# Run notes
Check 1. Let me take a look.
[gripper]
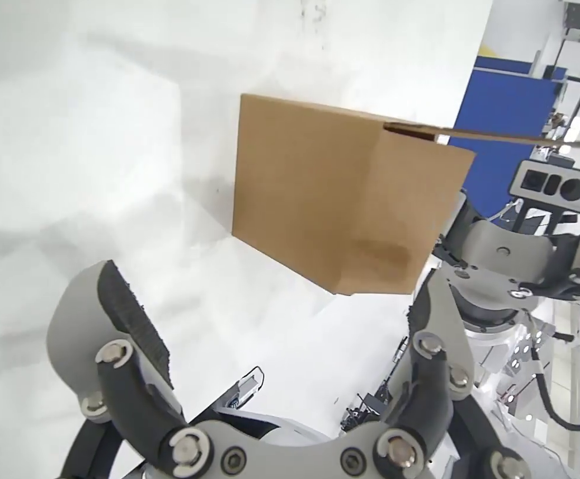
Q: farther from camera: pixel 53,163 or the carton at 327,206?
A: the carton at 327,206
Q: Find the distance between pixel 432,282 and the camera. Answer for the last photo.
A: about 11.3 cm
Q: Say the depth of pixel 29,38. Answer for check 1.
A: about 8.1 cm
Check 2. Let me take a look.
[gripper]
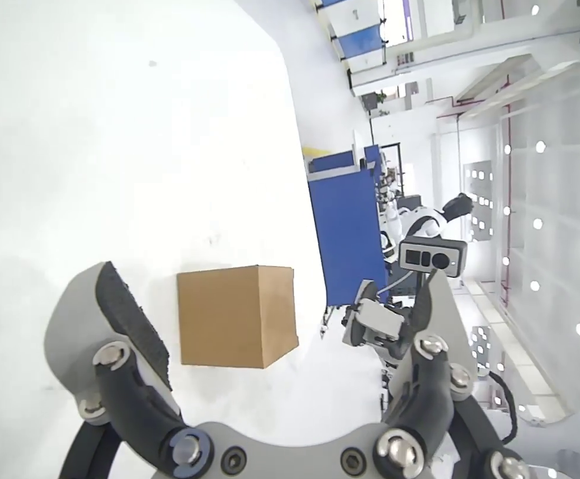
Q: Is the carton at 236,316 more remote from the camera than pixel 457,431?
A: yes
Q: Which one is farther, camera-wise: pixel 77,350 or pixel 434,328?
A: pixel 434,328
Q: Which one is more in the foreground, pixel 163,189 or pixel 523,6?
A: pixel 163,189
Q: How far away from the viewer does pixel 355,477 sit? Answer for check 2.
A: about 5.0 cm
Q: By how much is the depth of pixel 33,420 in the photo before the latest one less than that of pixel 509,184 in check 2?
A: 633.4 cm
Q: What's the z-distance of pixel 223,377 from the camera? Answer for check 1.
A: about 23.1 cm
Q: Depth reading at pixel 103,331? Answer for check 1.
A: about 7.8 cm
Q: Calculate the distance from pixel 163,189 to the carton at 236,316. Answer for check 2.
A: about 12.5 cm
